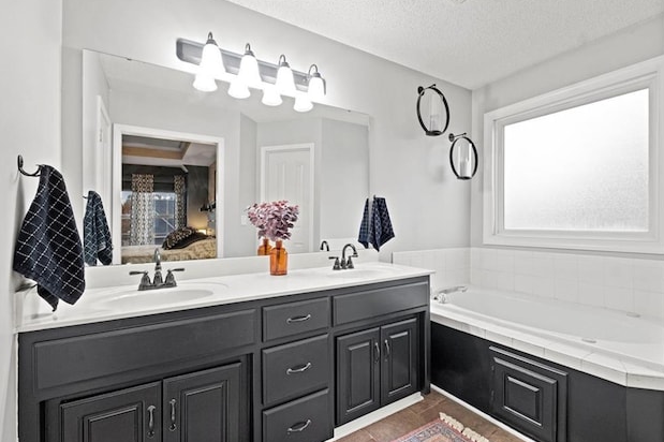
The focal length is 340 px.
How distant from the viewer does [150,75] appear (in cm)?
184

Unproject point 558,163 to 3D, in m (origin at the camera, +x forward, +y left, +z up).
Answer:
(2.78, -1.87, 0.47)

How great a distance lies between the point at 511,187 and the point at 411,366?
1924mm

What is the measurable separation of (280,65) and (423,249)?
1.88 metres

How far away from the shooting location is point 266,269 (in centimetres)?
219

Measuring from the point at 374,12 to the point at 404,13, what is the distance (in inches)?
7.6

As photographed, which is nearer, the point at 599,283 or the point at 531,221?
the point at 599,283

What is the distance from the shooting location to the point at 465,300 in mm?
3019

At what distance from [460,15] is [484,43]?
441 mm

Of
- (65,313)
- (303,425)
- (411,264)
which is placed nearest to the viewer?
(65,313)

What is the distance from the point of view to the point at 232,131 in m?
2.09

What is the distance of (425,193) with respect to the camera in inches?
118

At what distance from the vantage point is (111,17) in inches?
68.0

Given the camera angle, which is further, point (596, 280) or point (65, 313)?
point (596, 280)

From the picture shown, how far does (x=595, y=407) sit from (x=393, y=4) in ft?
7.97

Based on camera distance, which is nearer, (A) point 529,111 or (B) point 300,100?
(B) point 300,100

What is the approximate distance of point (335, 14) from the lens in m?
2.16

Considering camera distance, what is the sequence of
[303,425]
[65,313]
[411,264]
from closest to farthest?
[65,313]
[303,425]
[411,264]

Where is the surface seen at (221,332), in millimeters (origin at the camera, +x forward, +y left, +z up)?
(1500, 490, -493)

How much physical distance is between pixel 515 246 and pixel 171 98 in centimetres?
292

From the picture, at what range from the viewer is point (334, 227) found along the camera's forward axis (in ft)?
8.19

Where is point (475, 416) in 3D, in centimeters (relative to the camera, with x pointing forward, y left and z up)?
(211, -91, -123)

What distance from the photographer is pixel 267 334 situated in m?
1.63
